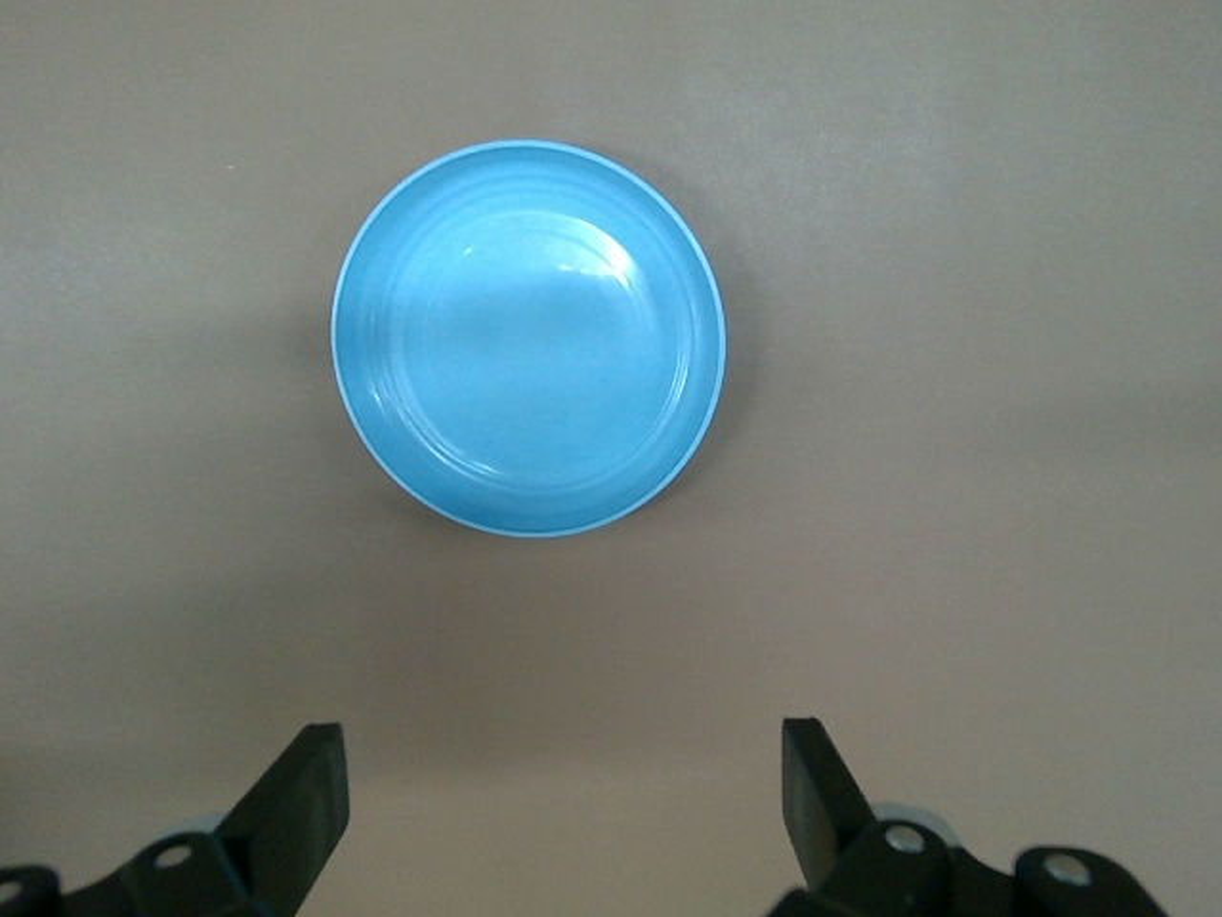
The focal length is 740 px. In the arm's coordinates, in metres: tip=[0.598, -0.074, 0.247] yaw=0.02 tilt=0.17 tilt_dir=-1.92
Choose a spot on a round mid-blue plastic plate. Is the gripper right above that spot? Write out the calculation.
Round mid-blue plastic plate: at (527, 329)
Where the gripper would land: (617, 450)
Gap right in the picture ~ -0.046 m
Gap up in the picture ~ 0.063 m
Picture right, in the arm's axes = (cos(yaw), sin(yaw)) = (cos(0.02), sin(0.02)) = (1.000, 0.020)
Picture up, in the arm's axes = (-sin(yaw), cos(yaw)) = (-0.020, 1.000)
Move = gap right * picture right + gap up * picture up = -0.046 * (1.000, 0.020) + 0.063 * (-0.020, 1.000) = (-0.047, 0.062) m
Goal = tip + move = (0.598, -0.074) + (-0.047, 0.062) = (0.551, -0.012) m
Length of the move = sqrt((-0.047)**2 + 0.062**2) = 0.078 m
Lined up (within 0.02 m)? 0.078 >= 0.02, so no
